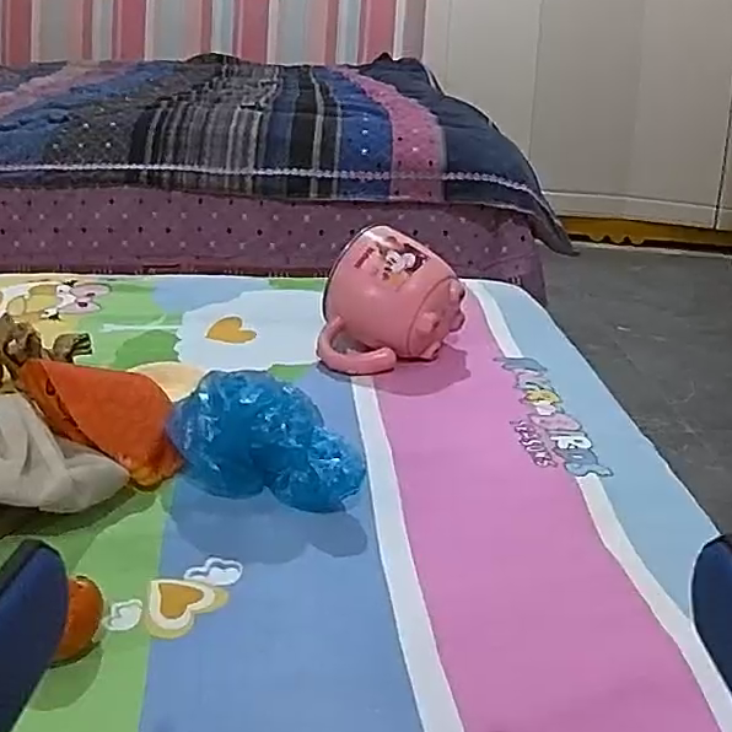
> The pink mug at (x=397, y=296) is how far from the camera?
Close to 0.47 m.
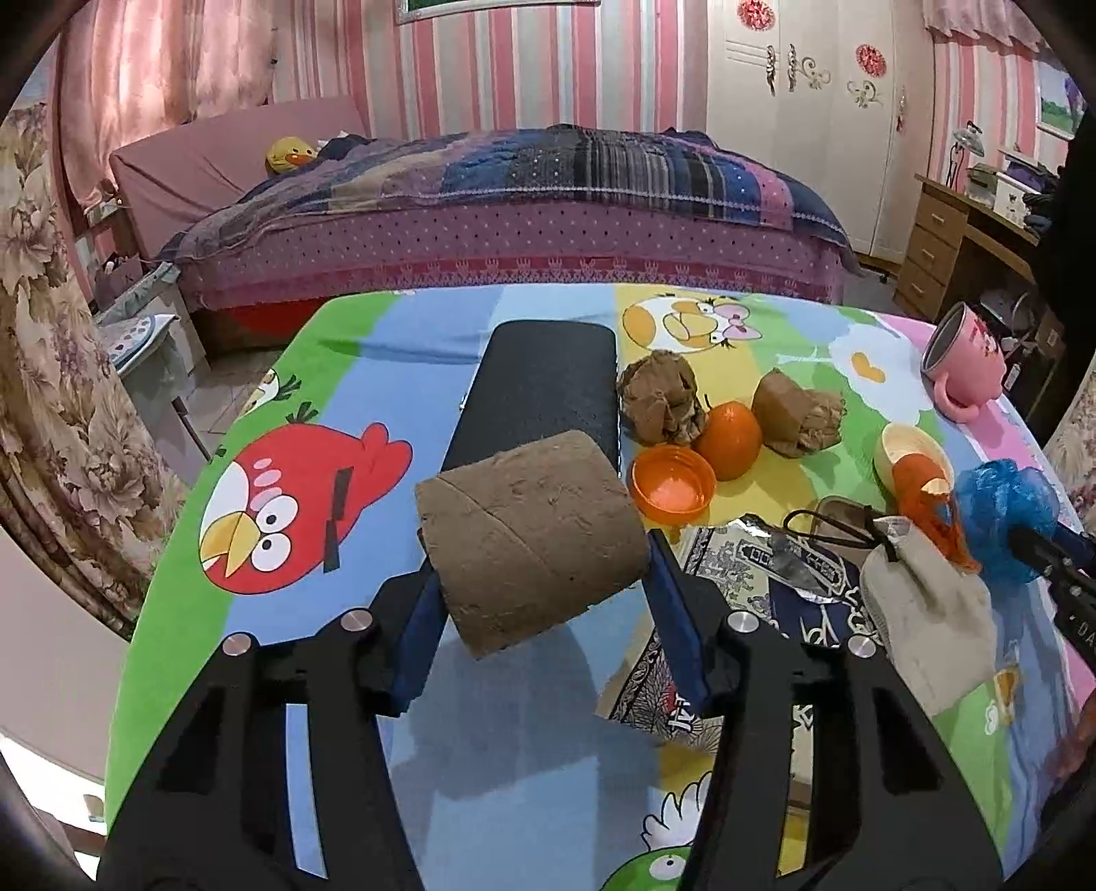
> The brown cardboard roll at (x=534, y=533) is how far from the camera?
Close to 0.10 m.
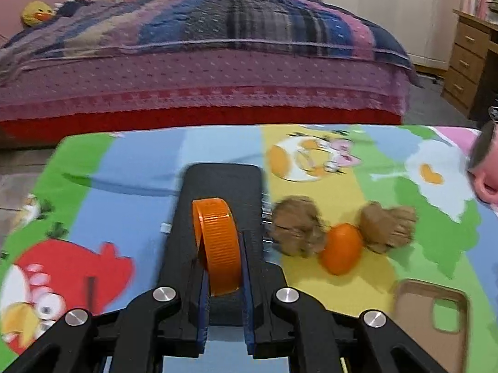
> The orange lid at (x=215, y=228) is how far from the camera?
Close to 0.09 m.
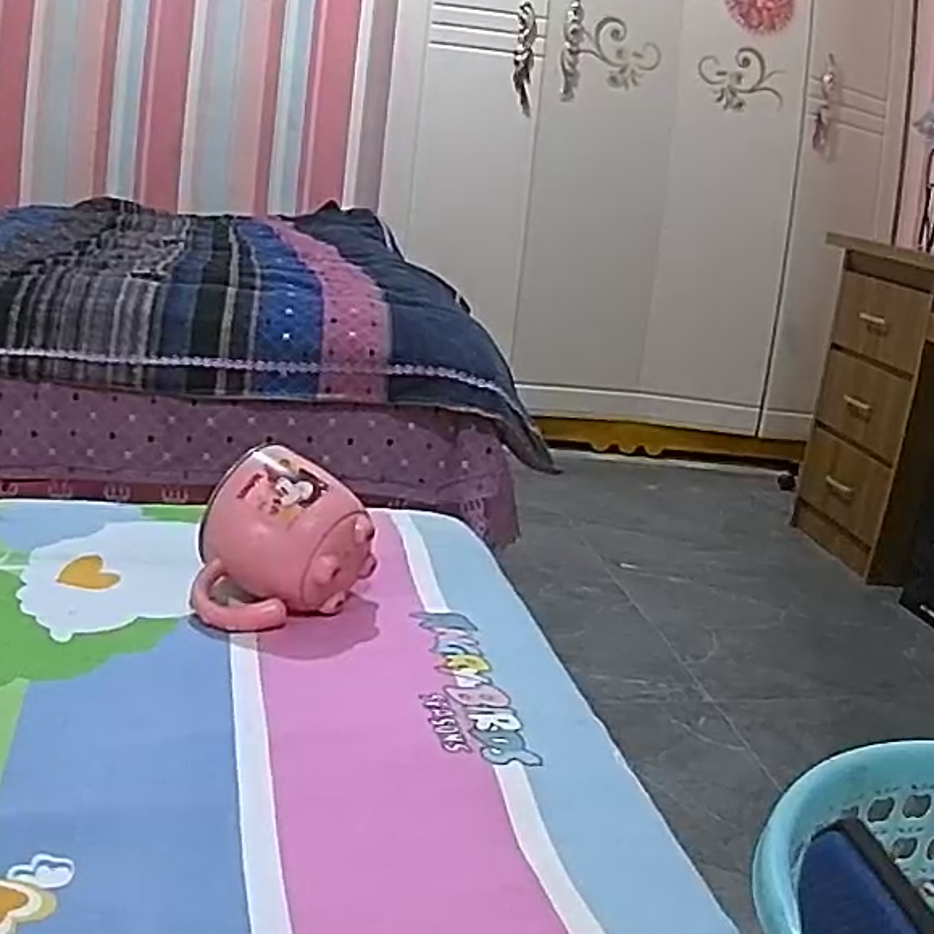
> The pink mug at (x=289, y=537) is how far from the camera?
Close to 0.50 m.
